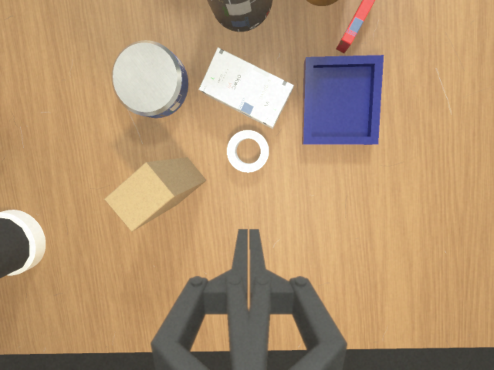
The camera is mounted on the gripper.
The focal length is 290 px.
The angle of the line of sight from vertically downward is 9 deg.
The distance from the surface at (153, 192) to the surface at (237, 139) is 13.1 centimeters.
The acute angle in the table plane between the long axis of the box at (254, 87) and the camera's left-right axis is 27 deg.
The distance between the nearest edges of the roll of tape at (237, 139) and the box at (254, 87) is 1.3 centimeters.
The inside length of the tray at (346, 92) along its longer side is 8.0 centimeters.
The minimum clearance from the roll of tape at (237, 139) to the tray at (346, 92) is 4.1 centimeters.
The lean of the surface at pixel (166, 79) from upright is 90 deg.
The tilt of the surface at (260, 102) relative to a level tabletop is 0 deg.
